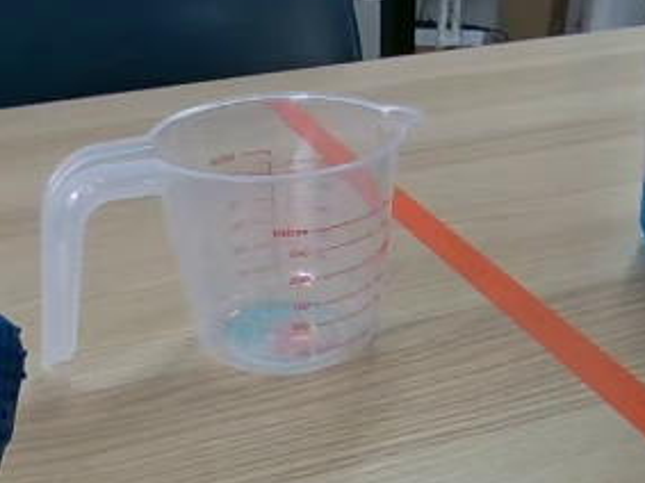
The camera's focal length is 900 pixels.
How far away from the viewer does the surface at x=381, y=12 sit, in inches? 84.0 inches
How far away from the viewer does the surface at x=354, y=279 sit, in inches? 12.8 inches
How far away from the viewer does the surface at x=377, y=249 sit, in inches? 13.0 inches
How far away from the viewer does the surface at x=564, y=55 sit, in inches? 29.9 inches
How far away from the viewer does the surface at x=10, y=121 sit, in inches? 24.7 inches
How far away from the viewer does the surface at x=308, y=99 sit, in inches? 14.3 inches
